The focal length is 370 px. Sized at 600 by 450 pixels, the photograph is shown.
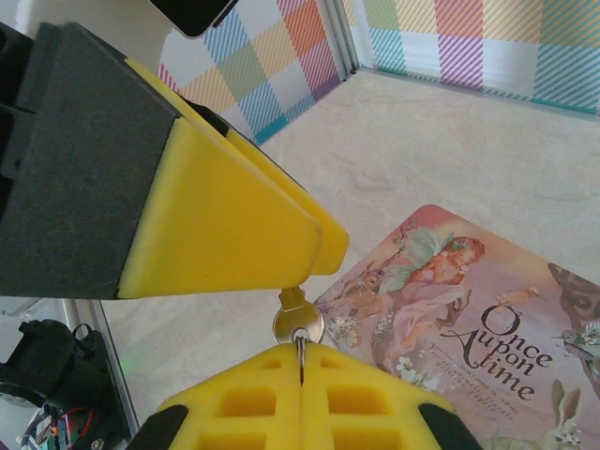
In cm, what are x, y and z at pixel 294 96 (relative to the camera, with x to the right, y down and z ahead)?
(-0.2, -30.1, 85.2)

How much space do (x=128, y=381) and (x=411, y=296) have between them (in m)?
0.40

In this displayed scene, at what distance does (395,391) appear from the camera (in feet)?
0.22

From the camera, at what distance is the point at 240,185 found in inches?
2.91

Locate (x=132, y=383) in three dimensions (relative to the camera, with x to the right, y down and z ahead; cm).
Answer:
(-22.1, 21.4, 49.6)

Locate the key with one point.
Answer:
(298, 324)

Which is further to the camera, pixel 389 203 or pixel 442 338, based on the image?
pixel 389 203

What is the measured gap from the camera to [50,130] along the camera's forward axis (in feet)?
0.21

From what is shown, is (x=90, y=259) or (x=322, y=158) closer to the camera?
(x=90, y=259)

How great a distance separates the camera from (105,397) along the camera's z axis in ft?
1.60

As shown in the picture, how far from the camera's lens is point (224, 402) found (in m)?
0.07

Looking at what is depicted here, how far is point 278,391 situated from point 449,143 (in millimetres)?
577

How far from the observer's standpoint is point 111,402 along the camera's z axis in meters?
0.48

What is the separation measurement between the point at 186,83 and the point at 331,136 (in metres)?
0.29

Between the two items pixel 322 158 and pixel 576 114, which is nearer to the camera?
pixel 576 114

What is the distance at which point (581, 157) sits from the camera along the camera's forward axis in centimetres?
46.4

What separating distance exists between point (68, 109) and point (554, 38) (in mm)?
636

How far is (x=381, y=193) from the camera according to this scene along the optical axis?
0.55 meters
